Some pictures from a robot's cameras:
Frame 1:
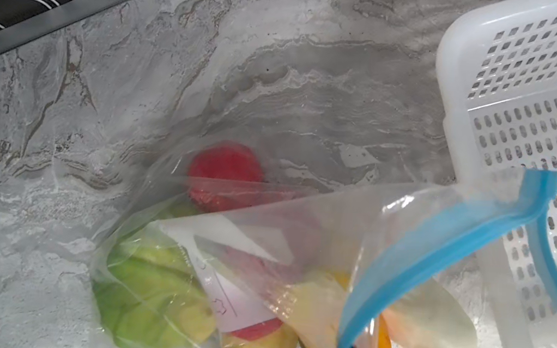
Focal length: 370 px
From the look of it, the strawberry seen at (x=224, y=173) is 32 centimetres from the camera.
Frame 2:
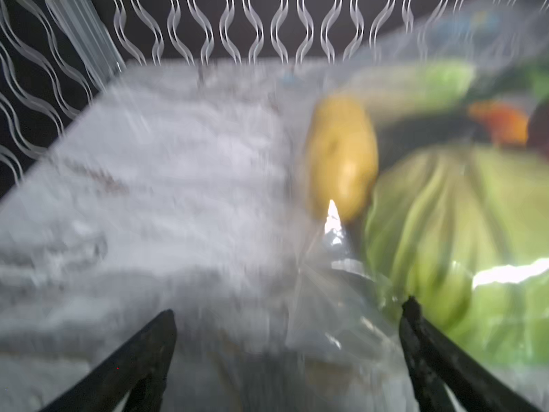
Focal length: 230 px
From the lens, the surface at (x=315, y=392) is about 12 centimetres away.
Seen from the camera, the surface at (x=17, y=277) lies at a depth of 17 centimetres.
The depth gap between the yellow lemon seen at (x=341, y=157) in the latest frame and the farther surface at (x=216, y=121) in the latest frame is 13 centimetres.
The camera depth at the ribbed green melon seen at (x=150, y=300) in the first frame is 26 centimetres.
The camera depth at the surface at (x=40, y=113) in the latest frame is 31 centimetres.
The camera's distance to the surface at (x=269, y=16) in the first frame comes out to 36 centimetres.
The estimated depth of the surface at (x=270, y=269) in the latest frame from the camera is 16 centimetres.
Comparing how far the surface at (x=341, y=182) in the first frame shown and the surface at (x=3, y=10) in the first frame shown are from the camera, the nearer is the surface at (x=341, y=182) in the first frame shown.
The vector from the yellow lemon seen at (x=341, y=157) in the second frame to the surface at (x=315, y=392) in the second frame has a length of 12 centimetres.
